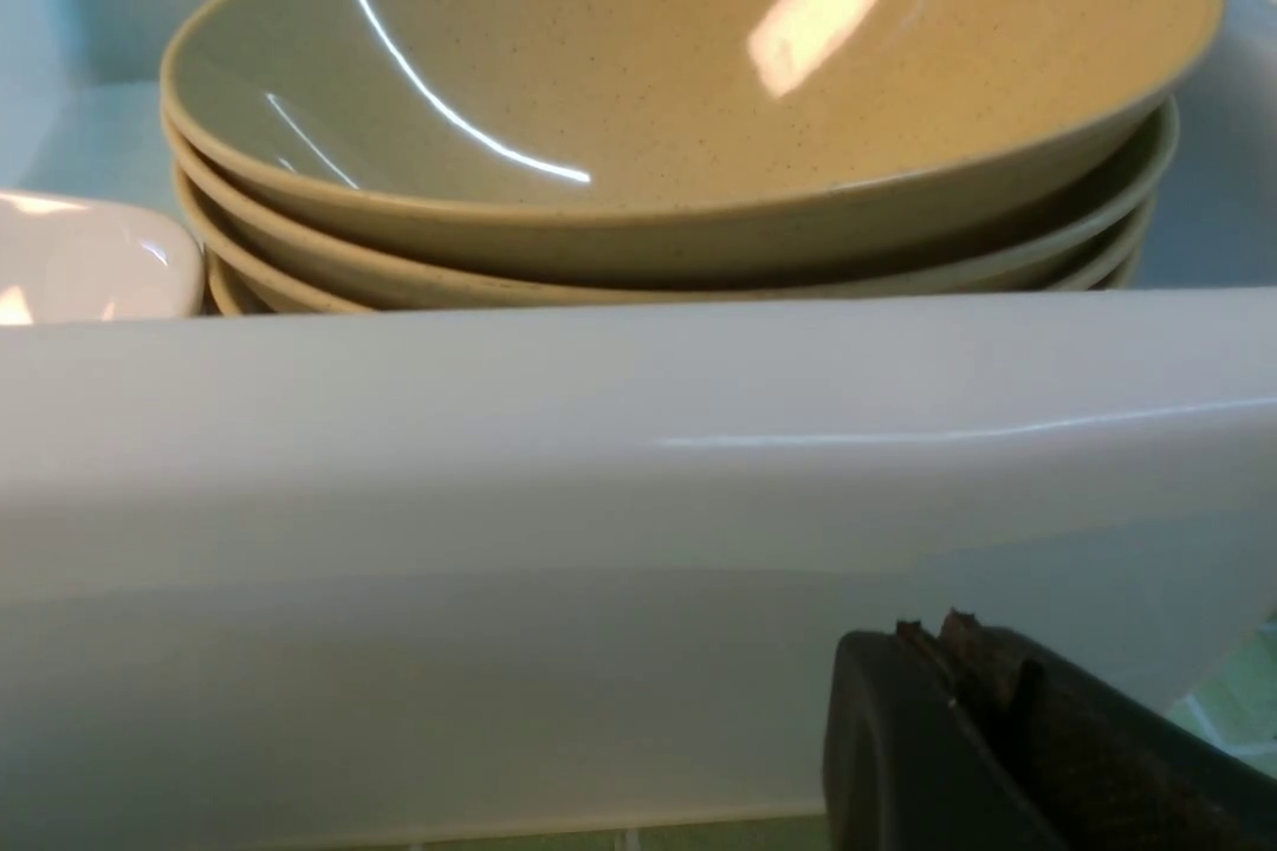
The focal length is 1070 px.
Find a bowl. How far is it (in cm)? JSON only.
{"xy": [648, 143], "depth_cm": 32.3}
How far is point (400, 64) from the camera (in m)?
0.311
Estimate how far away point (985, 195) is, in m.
0.175
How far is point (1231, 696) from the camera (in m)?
0.262
